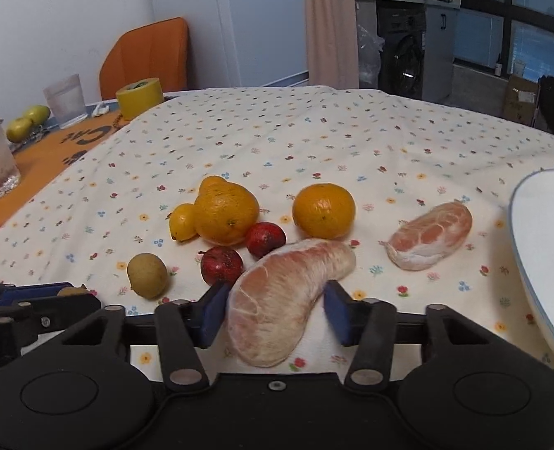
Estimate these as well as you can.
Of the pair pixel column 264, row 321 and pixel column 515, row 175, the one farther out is pixel column 515, row 175.
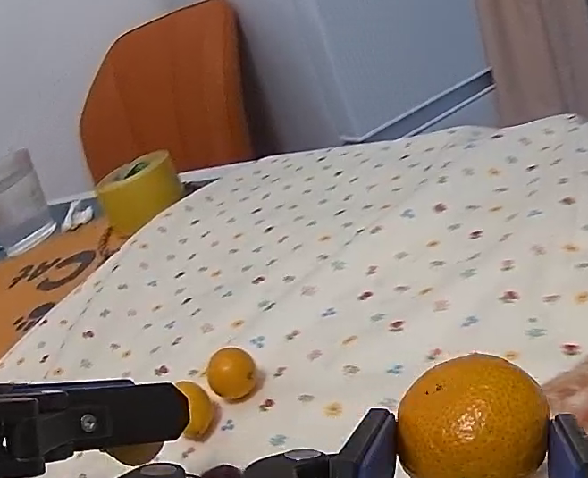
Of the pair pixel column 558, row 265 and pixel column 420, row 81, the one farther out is pixel column 420, row 81.
